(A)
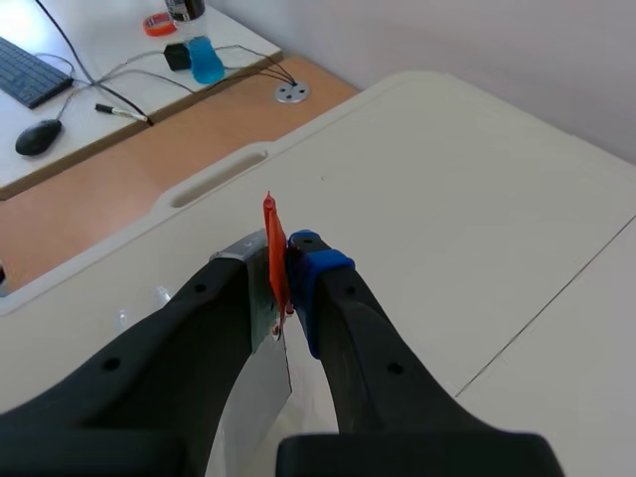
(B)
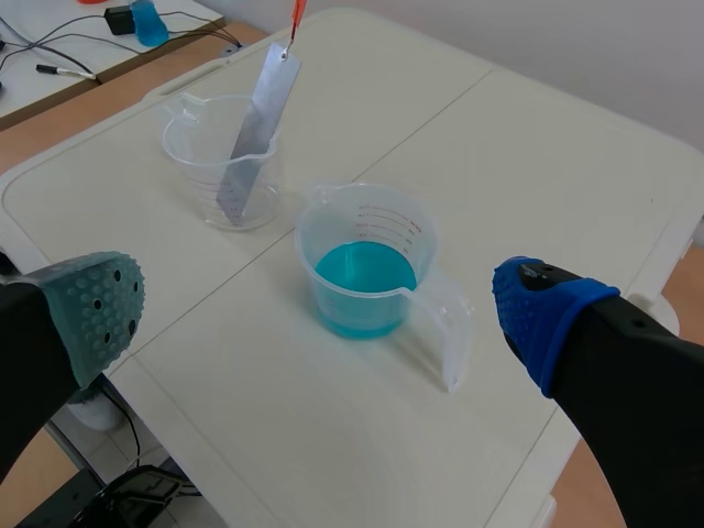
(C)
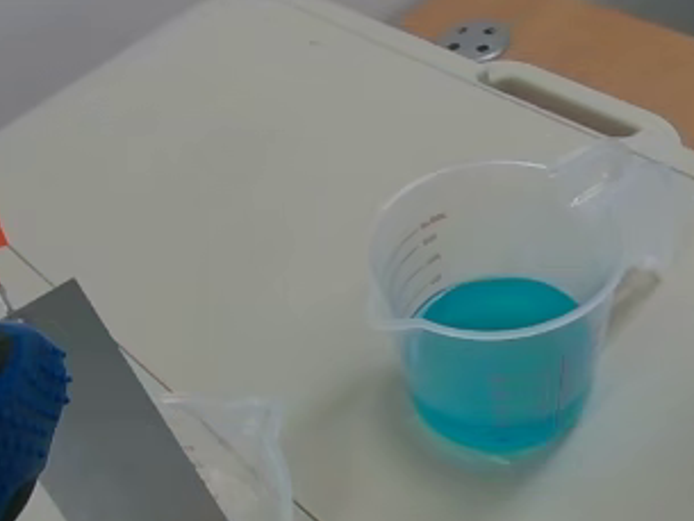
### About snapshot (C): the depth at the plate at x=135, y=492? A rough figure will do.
around 11 in

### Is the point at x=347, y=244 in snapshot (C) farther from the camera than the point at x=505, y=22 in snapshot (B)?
no

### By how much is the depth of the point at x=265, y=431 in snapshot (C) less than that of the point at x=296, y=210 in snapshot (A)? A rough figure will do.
2 in

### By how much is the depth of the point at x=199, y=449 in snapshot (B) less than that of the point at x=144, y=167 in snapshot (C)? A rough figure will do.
10 in

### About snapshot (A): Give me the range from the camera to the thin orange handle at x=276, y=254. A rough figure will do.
around 4 in

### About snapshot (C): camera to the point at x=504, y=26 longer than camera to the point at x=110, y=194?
yes

